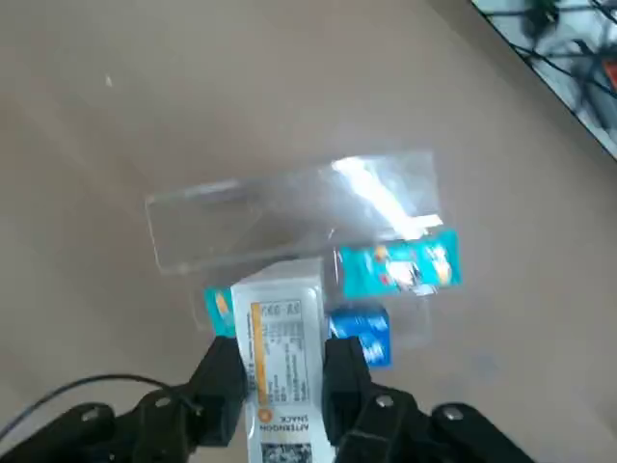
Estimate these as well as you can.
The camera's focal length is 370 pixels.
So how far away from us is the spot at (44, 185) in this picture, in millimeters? 541
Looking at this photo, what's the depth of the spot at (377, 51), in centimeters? 48.7
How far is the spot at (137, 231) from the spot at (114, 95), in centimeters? 19.2
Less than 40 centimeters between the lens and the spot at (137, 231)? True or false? False
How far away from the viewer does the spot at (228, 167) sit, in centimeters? 51.8
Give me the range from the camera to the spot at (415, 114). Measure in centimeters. 49.2
